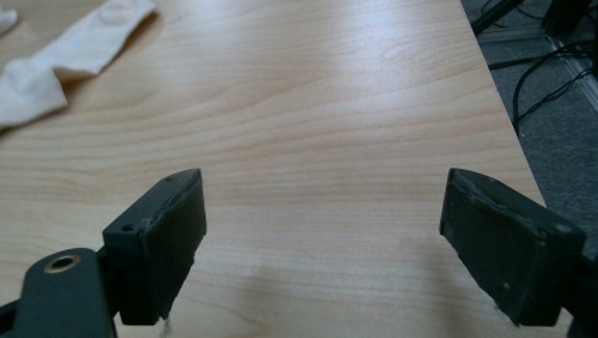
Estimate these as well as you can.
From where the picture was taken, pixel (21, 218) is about 0.155 metres away.
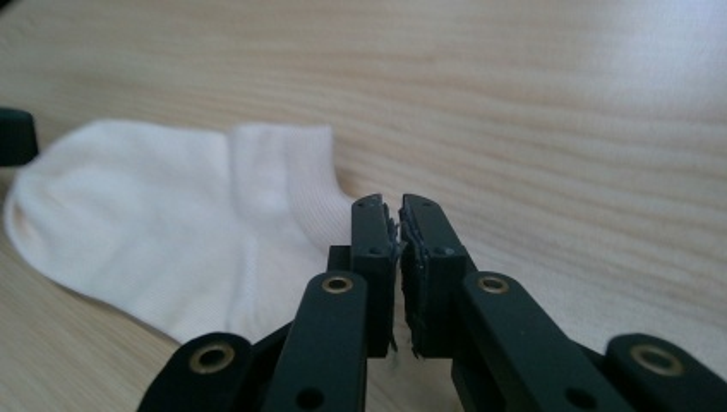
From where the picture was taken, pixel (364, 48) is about 0.188 metres away.
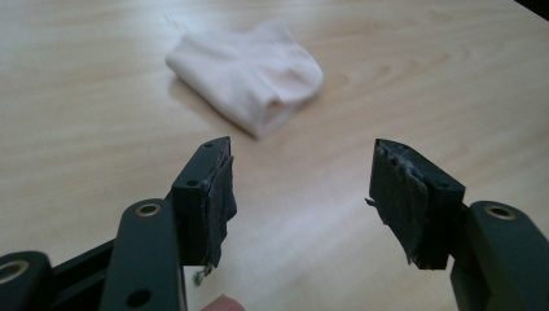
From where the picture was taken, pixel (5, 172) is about 0.135 metres away.
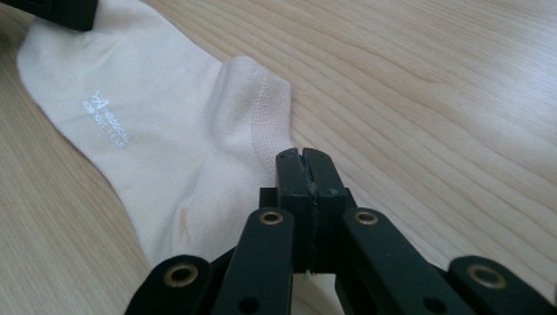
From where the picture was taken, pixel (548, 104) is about 0.132 metres away.
